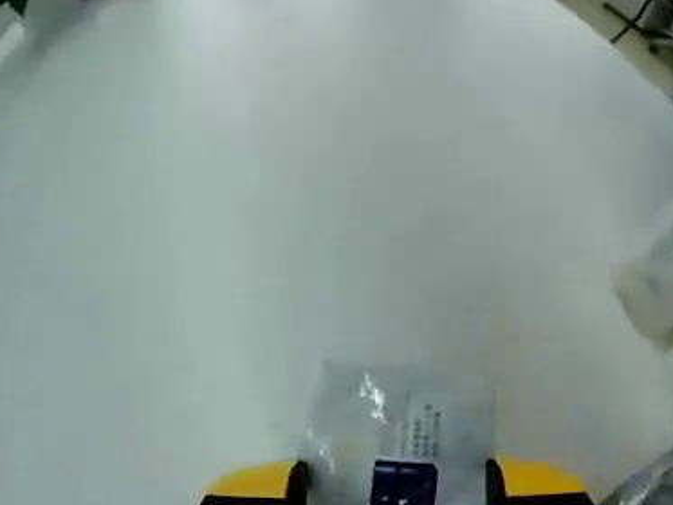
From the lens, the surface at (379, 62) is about 214 millimetres away.
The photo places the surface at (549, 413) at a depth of 113 millimetres.
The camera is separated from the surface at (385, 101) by 195 millimetres.
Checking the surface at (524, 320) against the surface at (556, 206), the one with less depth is the surface at (524, 320).
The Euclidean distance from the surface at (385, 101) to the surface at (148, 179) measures 134 millimetres.
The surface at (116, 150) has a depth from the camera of 212 millimetres.
